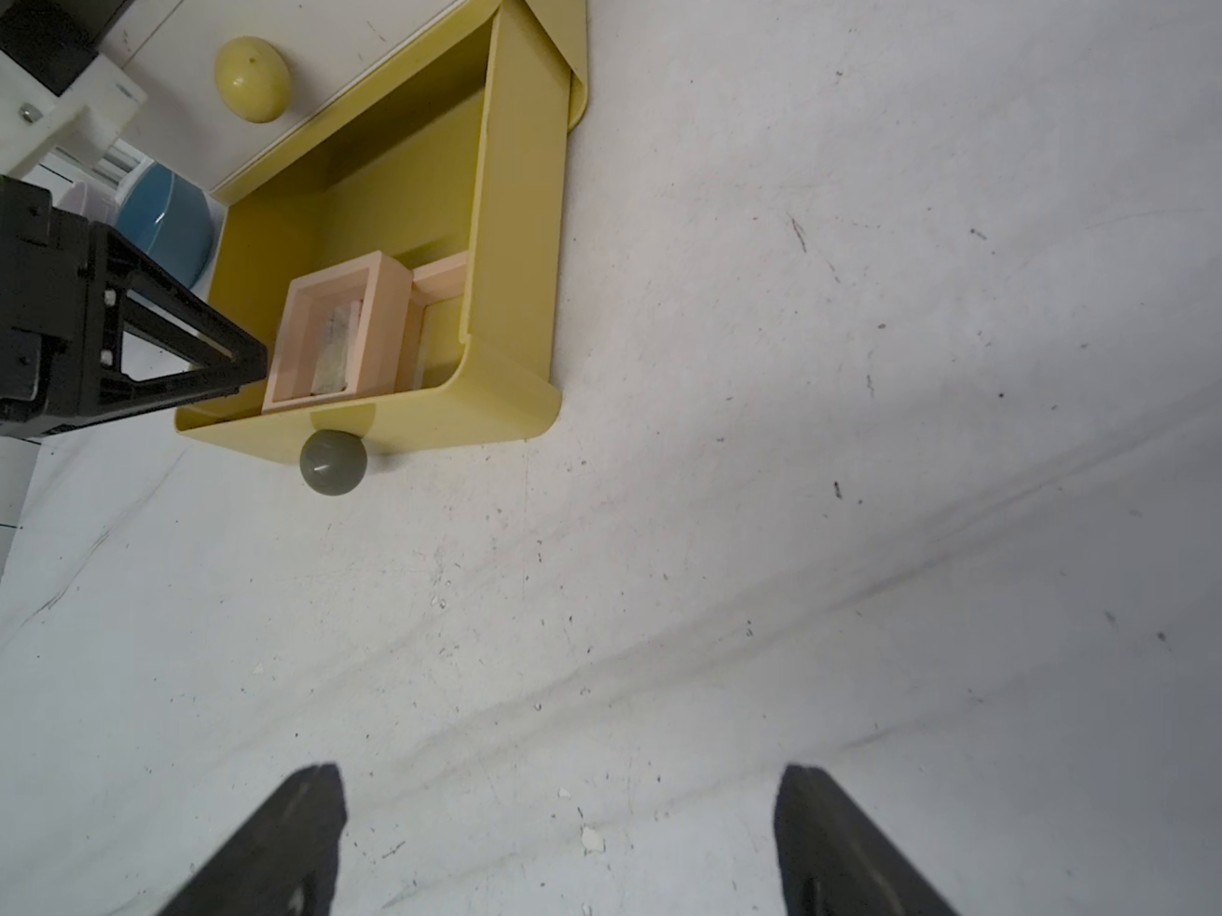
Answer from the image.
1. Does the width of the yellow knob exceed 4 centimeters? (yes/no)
no
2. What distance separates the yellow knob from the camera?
about 24.5 centimeters
